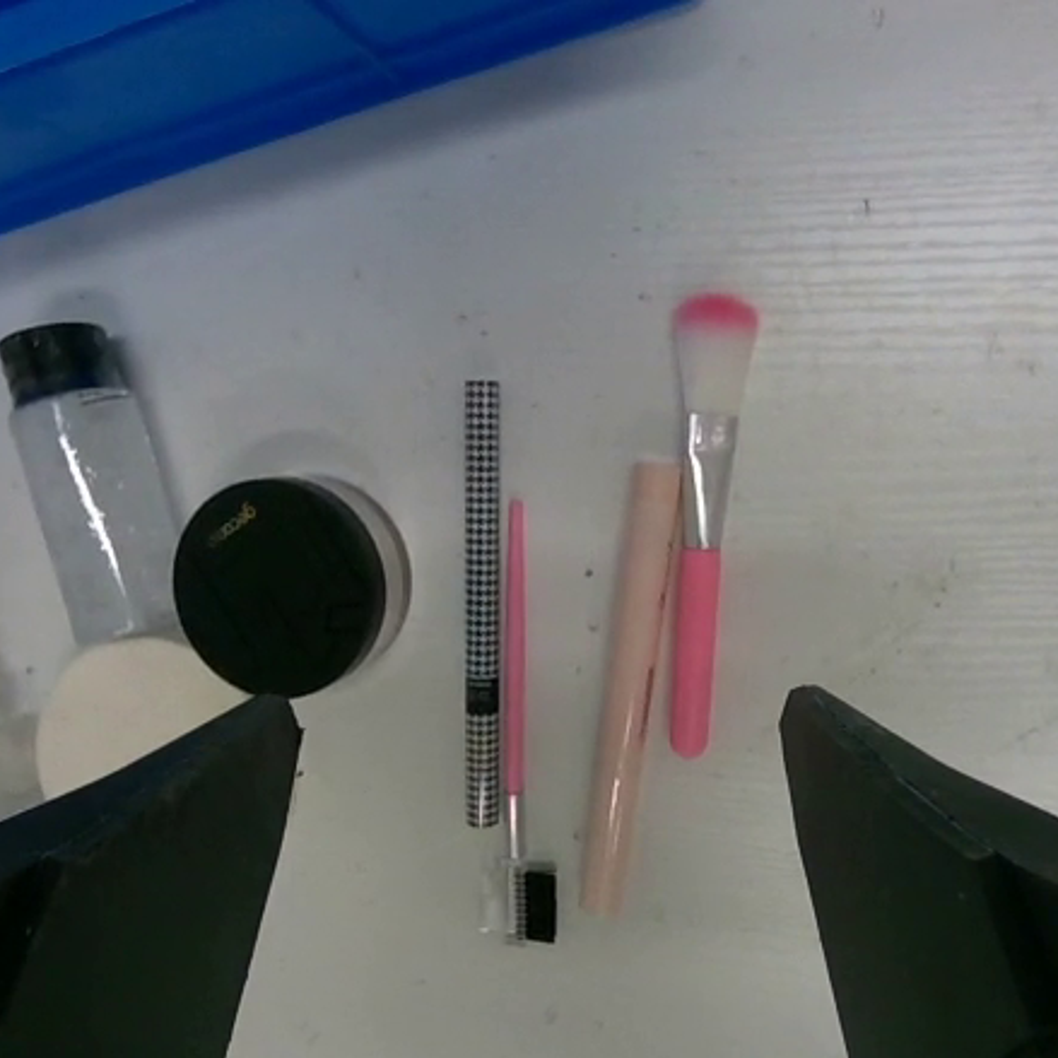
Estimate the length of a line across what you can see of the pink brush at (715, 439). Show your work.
Actual size ~ 11.0 cm
Edge pixels: (712, 705), (717, 295)
Size in pixels = sqrt((717 - 712)**2 + (705 - 295)**2) = 410 px
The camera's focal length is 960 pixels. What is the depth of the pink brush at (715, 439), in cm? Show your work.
Distance from the camera = focal length * actual size / size in pixels = 960 * 11.0 / 410 = 25.8 cm
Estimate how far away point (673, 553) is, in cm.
26.0
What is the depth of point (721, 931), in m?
0.28
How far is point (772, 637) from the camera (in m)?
0.26
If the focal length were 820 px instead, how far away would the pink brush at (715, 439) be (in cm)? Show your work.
Distance from the camera = focal length * actual size / size in pixels = 820 * 11.0 / 410 = 22.0 cm
